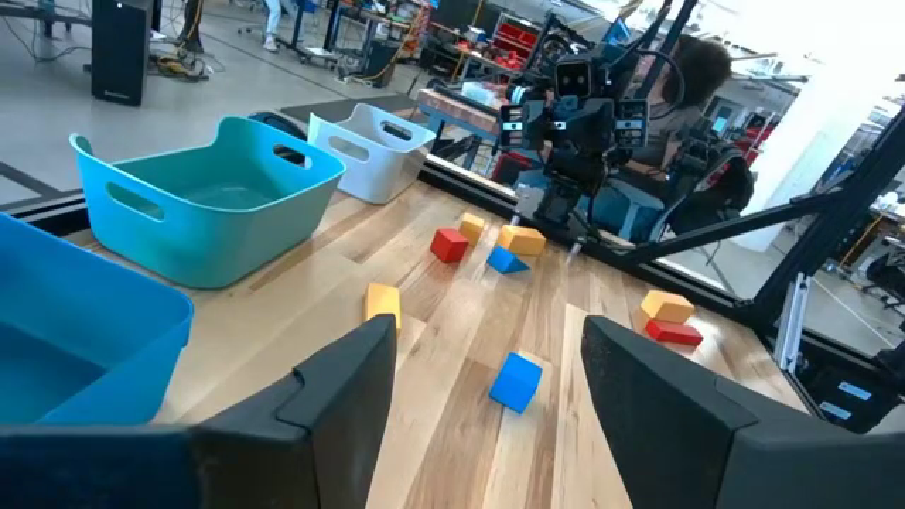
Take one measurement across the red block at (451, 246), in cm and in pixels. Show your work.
Actual span ≈ 4.0 cm
Edges: (433, 239), (464, 252)
Span in the image = √((464 − 433)² + (252 − 239)²) = 34 px
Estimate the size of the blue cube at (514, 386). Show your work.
Actual span ≈ 4.0 cm
Edges: (504, 405), (528, 360)
Span in the image = √((528 − 504)² + (405 − 360)²) = 51 px
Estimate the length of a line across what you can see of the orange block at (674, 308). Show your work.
Actual span ≈ 6.7 cm
Edges: (643, 302), (693, 312)
Span in the image = √((693 − 643)² + (312 − 302)²) = 51 px
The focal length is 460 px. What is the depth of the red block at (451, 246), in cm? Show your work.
Depth = focal length × actual span ÷ span in the image = 460 × 4.0 ÷ 34 = 54.1 cm
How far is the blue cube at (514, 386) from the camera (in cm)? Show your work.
Depth = focal length × actual span ÷ span in the image = 460 × 4.0 ÷ 51 = 36.1 cm
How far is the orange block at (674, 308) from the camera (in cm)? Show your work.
Depth = focal length × actual span ÷ span in the image = 460 × 6.7 ÷ 51 = 60.4 cm
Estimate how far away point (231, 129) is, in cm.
47.1
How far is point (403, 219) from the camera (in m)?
0.60
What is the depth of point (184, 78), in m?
3.46
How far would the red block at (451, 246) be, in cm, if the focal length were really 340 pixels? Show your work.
Depth = focal length × actual span ÷ span in the image = 340 × 4.0 ÷ 34 = 40.0 cm
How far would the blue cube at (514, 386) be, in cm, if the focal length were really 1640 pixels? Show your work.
Depth = focal length × actual span ÷ span in the image = 1640 × 4.0 ÷ 51 = 128.6 cm
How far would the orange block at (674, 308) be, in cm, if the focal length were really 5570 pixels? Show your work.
Depth = focal length × actual span ÷ span in the image = 5570 × 6.7 ÷ 51 = 731.7 cm
